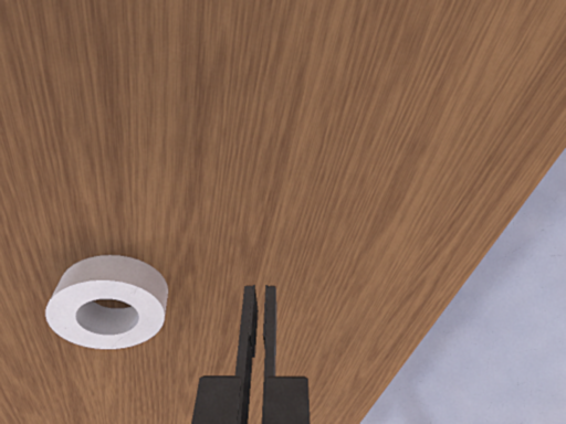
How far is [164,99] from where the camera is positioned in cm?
13.3

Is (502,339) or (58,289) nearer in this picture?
(58,289)

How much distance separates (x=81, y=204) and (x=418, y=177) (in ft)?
0.601

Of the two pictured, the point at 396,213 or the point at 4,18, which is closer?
the point at 4,18

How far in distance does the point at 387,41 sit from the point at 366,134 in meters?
0.043

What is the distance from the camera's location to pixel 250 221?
0.585ft

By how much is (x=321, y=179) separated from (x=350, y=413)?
0.325 m

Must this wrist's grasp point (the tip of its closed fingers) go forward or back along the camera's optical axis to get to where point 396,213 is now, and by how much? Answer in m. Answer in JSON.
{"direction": "forward", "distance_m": 0.066}

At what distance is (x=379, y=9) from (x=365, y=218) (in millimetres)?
110

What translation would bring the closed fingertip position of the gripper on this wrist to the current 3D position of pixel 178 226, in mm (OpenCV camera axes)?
(-49, -28, 41)

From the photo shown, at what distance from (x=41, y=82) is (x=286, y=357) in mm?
249

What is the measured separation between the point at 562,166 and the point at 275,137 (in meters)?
0.460

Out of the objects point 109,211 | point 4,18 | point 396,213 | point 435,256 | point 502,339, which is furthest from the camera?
point 502,339

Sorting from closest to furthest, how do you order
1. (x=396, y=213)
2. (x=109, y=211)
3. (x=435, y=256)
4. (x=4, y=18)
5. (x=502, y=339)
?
(x=4, y=18) → (x=109, y=211) → (x=396, y=213) → (x=435, y=256) → (x=502, y=339)

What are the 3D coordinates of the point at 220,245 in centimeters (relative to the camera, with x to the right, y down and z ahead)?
(-3.7, 2.0, 18.4)

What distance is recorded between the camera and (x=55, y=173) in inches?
5.59

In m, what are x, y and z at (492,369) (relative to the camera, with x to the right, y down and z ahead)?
(0.329, 0.248, 0.486)

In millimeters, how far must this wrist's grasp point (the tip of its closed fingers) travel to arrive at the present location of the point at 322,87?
98

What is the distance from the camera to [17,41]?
4.43 inches

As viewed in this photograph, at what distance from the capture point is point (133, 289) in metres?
0.166

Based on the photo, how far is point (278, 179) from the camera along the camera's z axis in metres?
0.166

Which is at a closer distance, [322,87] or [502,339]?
[322,87]

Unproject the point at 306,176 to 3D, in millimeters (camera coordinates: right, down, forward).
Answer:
(13, -20, 168)

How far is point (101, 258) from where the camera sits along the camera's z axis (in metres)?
0.170

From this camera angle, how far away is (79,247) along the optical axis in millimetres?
167

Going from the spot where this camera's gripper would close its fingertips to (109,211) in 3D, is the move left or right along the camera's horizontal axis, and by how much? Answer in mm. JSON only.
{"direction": "left", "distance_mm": 79}

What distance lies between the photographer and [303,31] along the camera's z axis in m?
0.128
